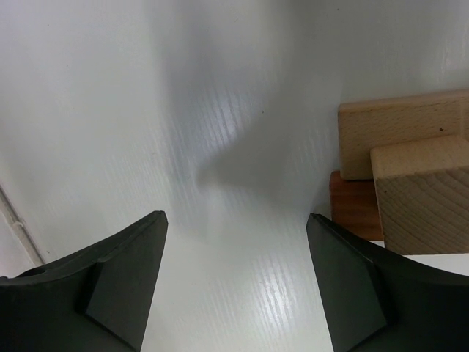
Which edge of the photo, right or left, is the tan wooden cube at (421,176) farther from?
Left
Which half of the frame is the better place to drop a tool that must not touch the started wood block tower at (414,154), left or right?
Left
